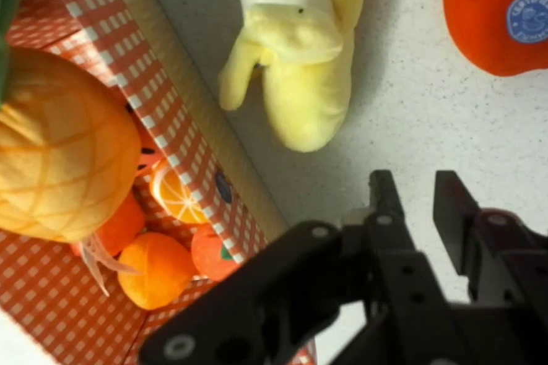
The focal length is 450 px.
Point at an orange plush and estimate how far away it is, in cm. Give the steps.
Location: (156, 270)
Edges: (128, 244), (179, 295)
Size in pixels = sqrt((179 - 128)^2 + (295 - 244)^2) = 72 px
True size ≈ 5.4 cm
Distance = focal length * true size / size in pixels = 450 * 5.4 / 72 = 33.8 cm
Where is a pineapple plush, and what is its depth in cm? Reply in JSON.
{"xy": [36, 142], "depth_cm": 18.0}
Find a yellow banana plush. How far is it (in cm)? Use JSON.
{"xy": [308, 100], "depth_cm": 23.6}
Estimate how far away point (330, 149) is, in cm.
31.2
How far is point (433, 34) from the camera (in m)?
0.27
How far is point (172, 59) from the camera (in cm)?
25.6
